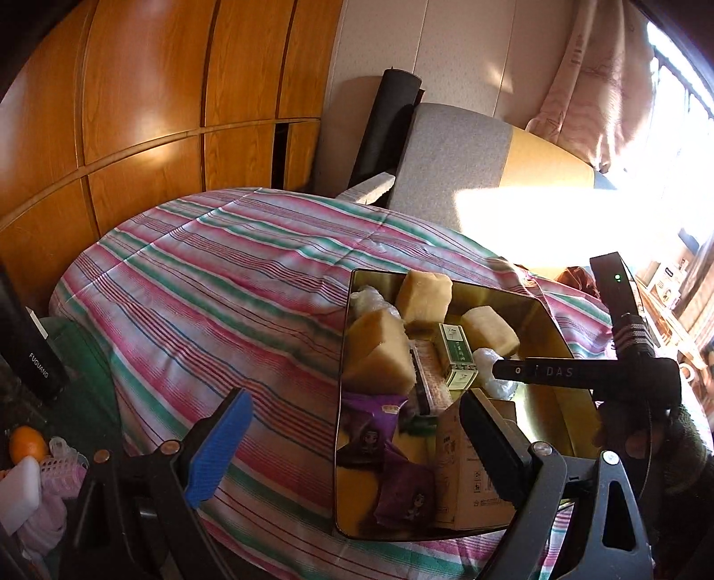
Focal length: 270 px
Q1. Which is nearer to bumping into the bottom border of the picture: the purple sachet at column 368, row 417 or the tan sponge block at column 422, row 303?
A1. the purple sachet

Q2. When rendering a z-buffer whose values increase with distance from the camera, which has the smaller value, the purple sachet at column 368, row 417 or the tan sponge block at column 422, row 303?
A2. the purple sachet

